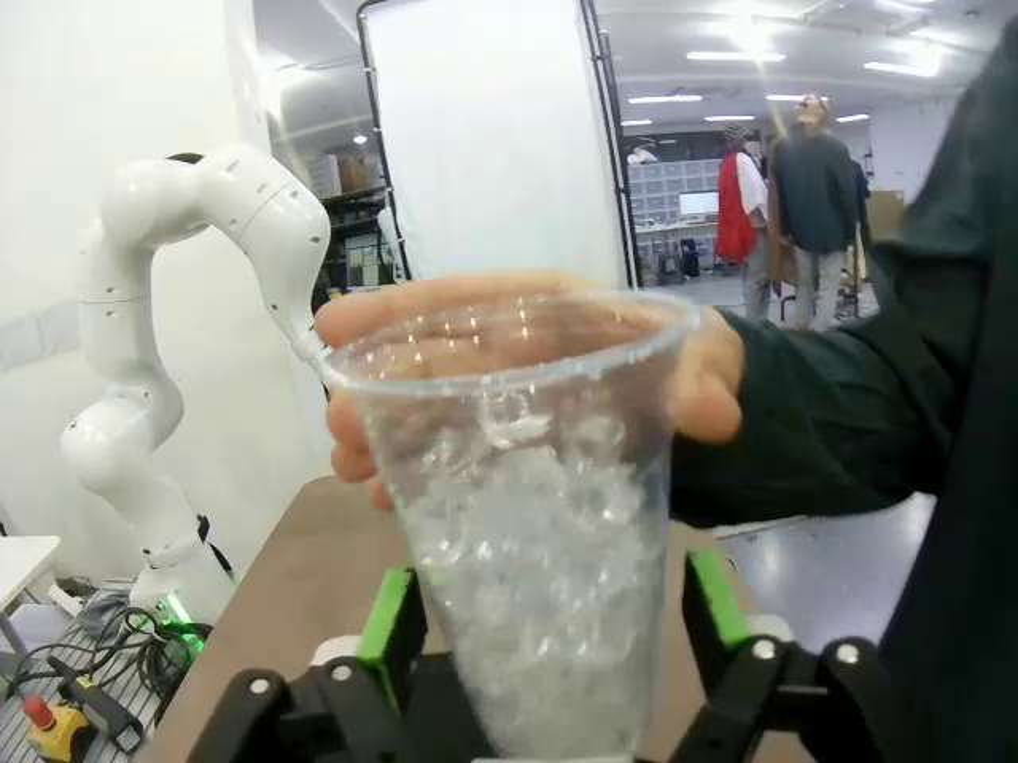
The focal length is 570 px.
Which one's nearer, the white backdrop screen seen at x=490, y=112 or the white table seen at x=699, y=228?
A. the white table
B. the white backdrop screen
B.
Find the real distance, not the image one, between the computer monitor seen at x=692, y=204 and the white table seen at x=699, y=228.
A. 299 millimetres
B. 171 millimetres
A.
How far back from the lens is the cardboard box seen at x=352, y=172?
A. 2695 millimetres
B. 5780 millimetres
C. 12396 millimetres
B.
